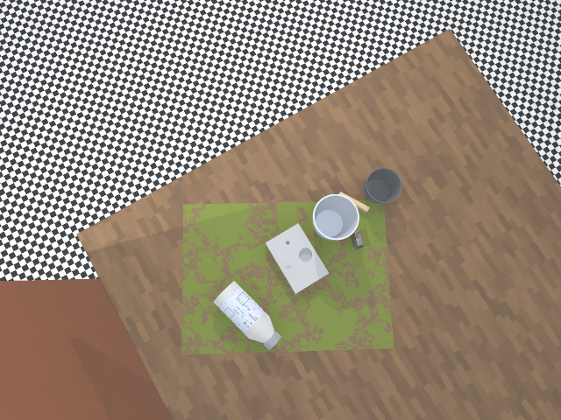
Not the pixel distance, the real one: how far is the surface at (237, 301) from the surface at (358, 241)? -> 22.8 cm.
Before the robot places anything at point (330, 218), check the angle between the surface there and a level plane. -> 0°.
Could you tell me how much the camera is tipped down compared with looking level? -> 81°.
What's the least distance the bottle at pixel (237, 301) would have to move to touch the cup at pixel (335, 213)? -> 16.0 cm.
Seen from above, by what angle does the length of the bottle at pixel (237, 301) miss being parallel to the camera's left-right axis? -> 44°.
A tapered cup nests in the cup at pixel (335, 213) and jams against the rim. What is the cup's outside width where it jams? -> 7.1 cm.
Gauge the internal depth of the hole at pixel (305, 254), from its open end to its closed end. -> 0.8 cm.
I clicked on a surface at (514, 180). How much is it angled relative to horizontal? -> 0°.
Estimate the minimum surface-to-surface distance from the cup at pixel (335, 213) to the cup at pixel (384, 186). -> 4.1 cm.
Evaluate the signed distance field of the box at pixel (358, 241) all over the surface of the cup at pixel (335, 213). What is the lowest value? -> 0.7 cm.
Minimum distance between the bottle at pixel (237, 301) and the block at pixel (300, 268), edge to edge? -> 5.9 cm.
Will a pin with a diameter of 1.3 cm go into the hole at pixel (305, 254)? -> Yes.
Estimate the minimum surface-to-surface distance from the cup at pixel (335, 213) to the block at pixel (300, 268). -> 1.9 cm.
